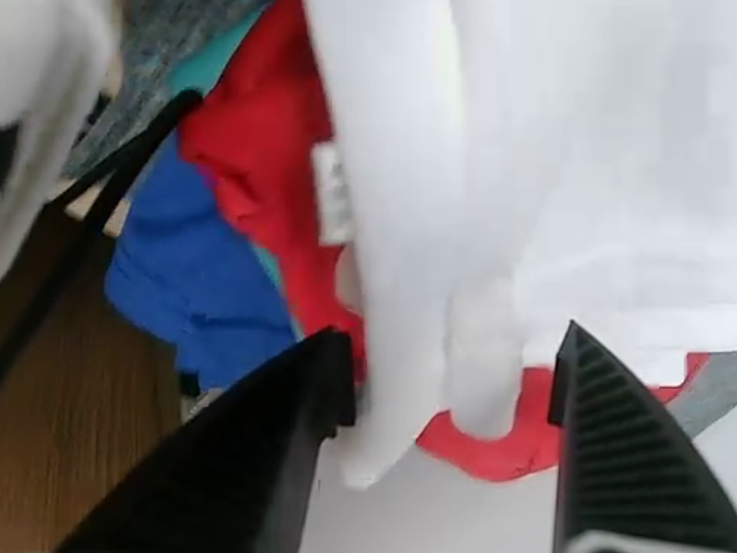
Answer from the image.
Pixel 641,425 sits 9.9 cm from the camera.
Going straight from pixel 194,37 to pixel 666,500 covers 16.1 cm.
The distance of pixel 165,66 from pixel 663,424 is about 15.4 cm.
